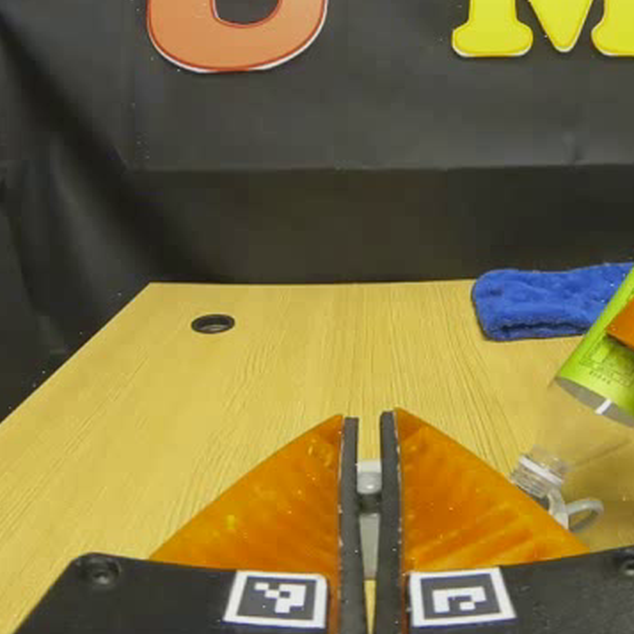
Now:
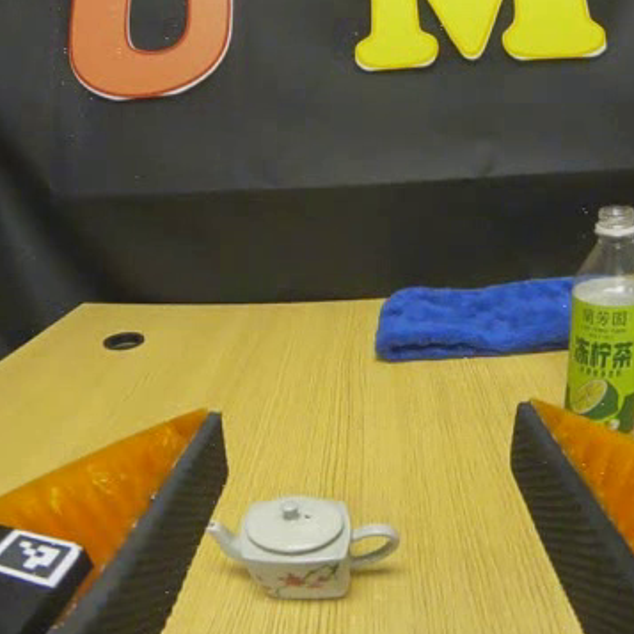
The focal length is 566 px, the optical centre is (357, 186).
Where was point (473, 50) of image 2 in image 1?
[565, 43]
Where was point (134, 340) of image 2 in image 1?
[223, 322]
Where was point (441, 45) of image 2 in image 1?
[535, 36]
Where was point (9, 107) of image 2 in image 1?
[77, 75]
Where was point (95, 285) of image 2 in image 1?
[158, 262]
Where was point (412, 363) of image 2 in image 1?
[521, 342]
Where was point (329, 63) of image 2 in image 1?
[421, 46]
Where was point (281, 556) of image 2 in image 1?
hidden
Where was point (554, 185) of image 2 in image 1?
[630, 175]
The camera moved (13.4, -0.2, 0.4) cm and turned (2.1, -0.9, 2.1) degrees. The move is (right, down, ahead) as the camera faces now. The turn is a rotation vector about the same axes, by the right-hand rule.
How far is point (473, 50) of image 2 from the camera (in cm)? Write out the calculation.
Same point in image 1: (565, 43)
Lens distortion: too large to triangulate
Estimated depth ≈ 71.4 cm
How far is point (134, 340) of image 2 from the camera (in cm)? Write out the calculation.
Same point in image 1: (223, 322)
Lens distortion: too large to triangulate
Estimated depth ≈ 64.4 cm
